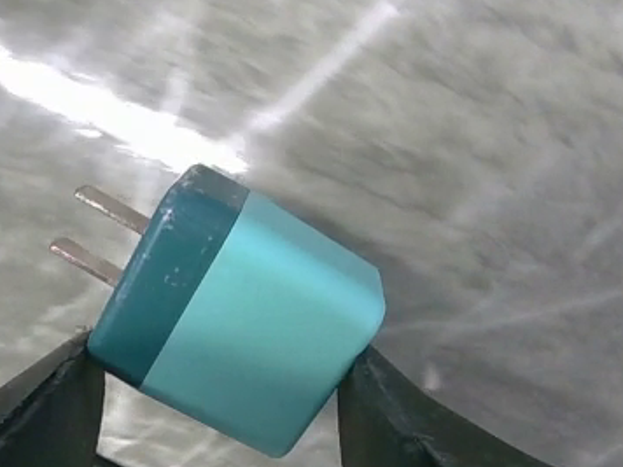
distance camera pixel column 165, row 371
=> Pixel column 165, row 371 is at a depth of 0.124 m.
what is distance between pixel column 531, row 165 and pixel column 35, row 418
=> In the real scene, pixel column 531, row 165 and pixel column 35, row 418 are separated by 0.129 m, point to point.
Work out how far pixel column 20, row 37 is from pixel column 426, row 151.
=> The segment joining pixel column 20, row 37 and pixel column 426, row 151 has a length of 0.112 m.
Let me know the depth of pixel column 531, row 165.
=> Measured from the camera, pixel column 531, row 165 is 0.174 m away.
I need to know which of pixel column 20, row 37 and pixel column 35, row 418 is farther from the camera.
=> Comparing pixel column 35, row 418 and pixel column 20, row 37, the more distant object is pixel column 20, row 37.
